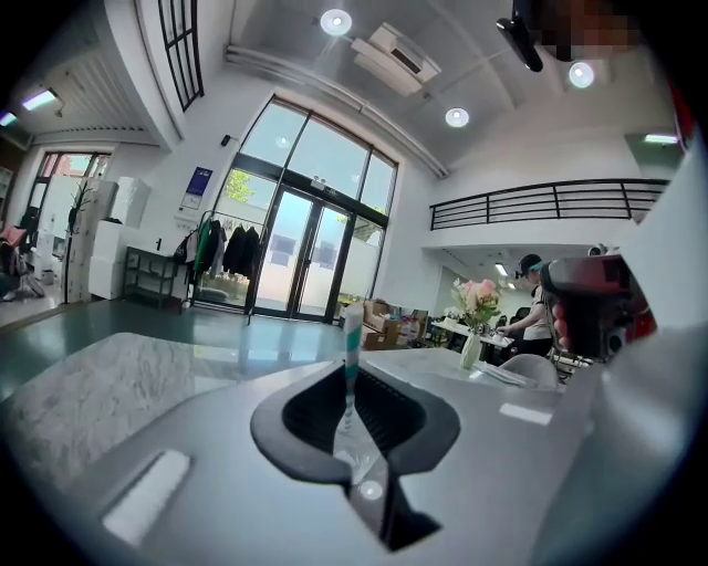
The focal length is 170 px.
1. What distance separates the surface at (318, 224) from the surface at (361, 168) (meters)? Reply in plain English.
~1.89 m
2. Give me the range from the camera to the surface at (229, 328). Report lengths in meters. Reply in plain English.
The surface at (229, 328) sits about 1.85 m away.
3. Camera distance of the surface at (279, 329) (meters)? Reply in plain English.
Close to 2.39 m.
